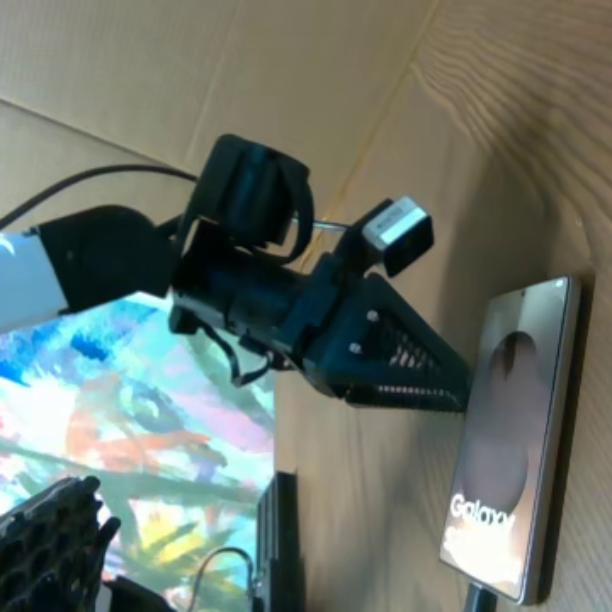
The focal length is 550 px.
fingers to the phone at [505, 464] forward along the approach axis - 15.4 cm.
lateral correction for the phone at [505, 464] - Right.
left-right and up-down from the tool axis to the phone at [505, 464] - 7.9 cm to the right; 12.4 cm down.
